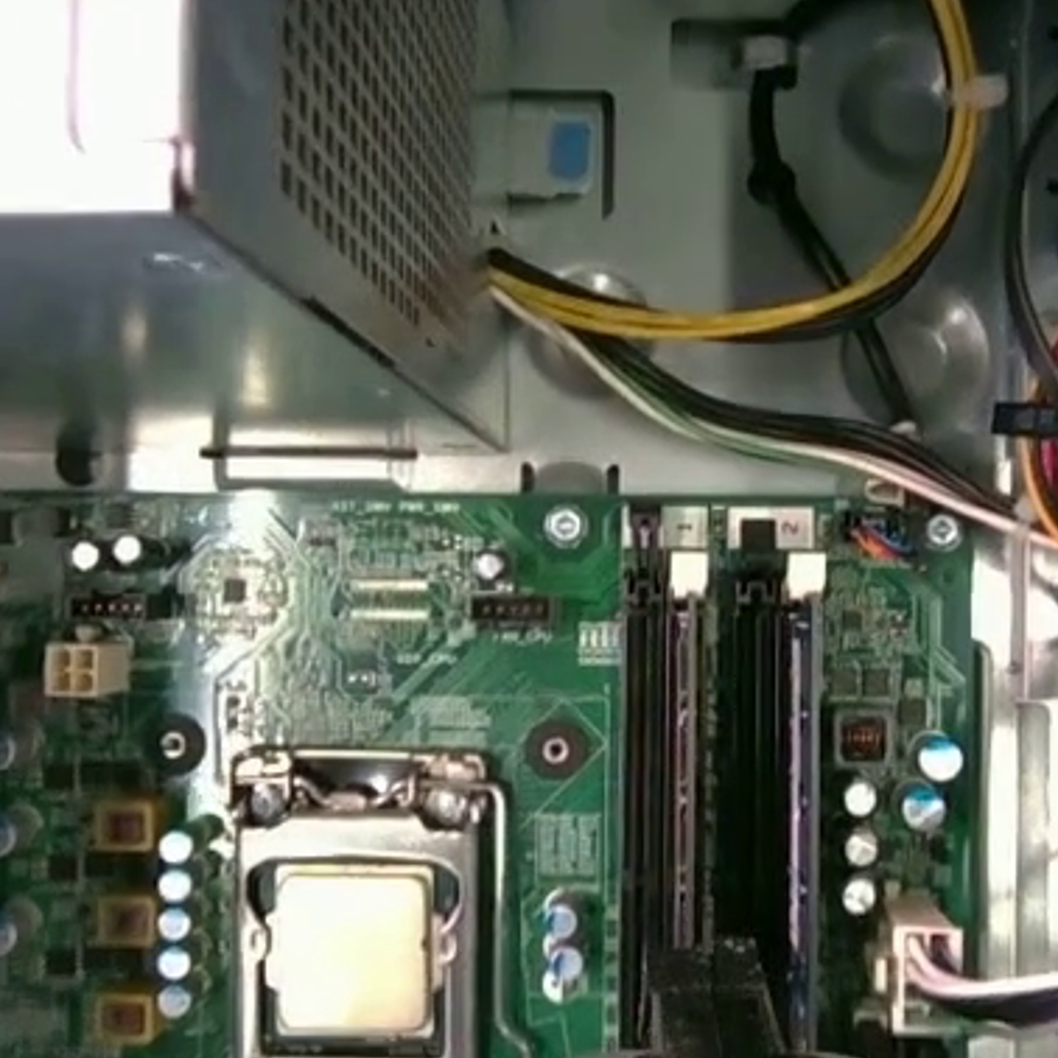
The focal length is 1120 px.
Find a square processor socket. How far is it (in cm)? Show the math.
Position in the image: (351, 947)
Edge pixels: (349, 863), (349, 1037)
Apparent size = 1037 - 863 = 174 px
True size: about 3.3 cm
Depth = focal length * true size / apparent size = 1120 * 3.3 / 174 = 21.2 cm
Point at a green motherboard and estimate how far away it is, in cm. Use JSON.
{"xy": [82, 745], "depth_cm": 21.5}
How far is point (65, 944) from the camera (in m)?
0.214
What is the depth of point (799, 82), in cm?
22.5
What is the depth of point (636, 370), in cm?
20.6
